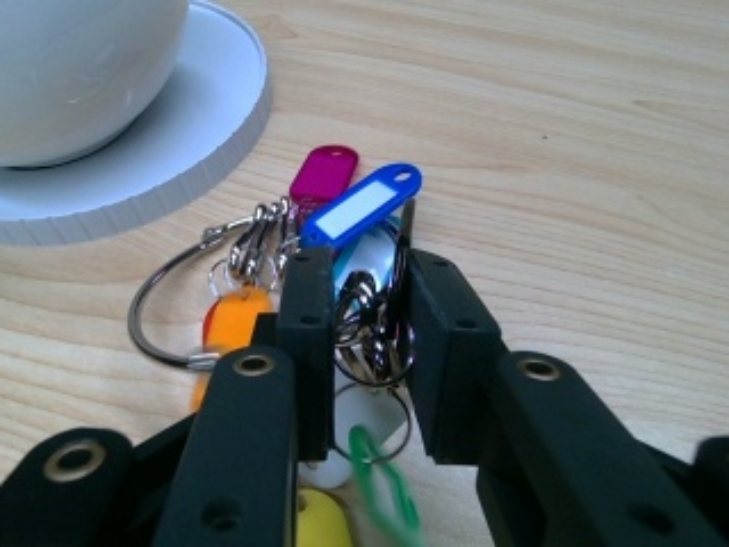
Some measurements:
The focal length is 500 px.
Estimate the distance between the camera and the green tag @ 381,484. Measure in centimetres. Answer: 13.7 cm
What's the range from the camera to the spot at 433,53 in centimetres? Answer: 25.7 cm
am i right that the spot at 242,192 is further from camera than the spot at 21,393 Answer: yep
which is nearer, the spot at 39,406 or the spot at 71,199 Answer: the spot at 39,406
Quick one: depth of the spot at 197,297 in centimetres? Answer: 17.1 cm
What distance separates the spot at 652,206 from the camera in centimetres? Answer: 19.9 cm
